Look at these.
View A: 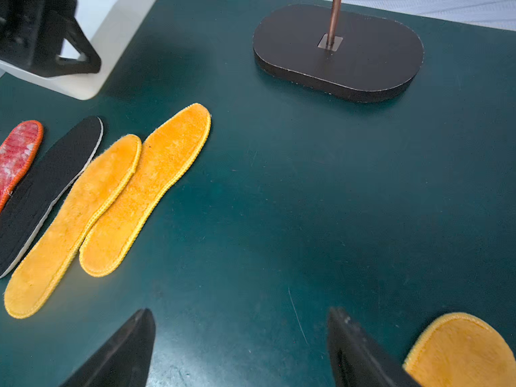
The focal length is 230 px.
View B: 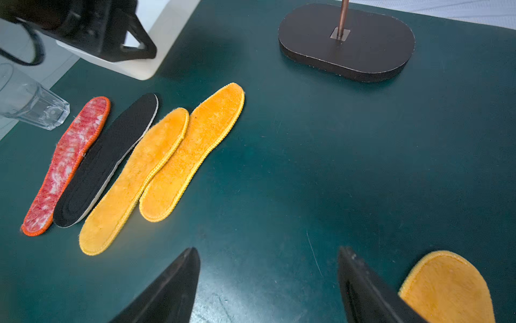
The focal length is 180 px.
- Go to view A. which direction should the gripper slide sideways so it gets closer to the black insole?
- left
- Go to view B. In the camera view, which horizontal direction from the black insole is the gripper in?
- right
